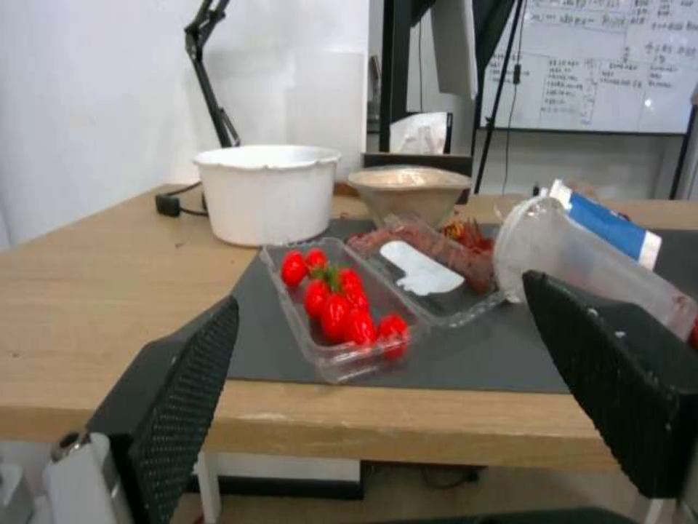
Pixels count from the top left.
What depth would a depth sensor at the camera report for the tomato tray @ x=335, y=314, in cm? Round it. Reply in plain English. Looks like 29 centimetres.
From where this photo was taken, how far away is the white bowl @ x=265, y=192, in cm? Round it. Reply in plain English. It's 46 centimetres away.
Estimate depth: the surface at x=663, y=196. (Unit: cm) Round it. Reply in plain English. Roughly 283 centimetres.
